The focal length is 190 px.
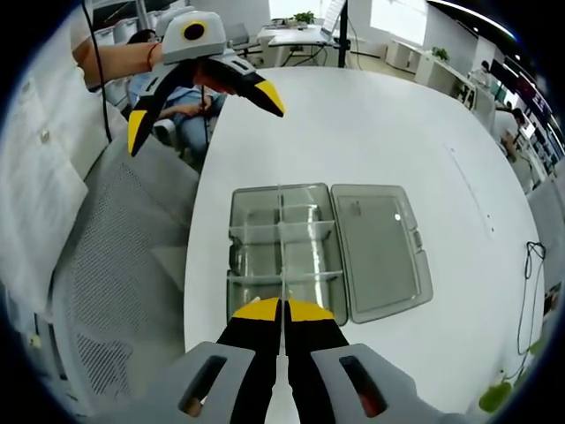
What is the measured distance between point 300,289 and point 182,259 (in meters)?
0.177

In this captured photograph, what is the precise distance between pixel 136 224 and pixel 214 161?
0.579 ft

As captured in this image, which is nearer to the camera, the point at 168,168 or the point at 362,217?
the point at 362,217

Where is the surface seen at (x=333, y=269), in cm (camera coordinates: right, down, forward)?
(5.7, 6.0, 20.0)

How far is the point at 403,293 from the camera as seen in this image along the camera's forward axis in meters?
0.169

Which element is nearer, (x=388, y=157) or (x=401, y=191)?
(x=401, y=191)

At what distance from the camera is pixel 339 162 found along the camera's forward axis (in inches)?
11.44

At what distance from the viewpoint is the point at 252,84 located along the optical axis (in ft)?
0.531

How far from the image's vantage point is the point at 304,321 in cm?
8.3

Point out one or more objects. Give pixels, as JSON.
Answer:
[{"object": "thin clear divider", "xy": [282, 306]}]

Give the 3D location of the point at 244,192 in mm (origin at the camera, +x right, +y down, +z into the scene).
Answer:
(-45, -29, 216)

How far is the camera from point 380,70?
2.377 meters

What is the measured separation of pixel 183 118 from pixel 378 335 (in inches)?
45.31

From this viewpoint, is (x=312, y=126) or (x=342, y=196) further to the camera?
(x=312, y=126)

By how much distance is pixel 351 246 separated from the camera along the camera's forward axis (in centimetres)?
19.9

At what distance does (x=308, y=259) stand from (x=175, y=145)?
1000 mm

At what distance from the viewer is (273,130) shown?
1.114ft

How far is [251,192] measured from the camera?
21.8 cm
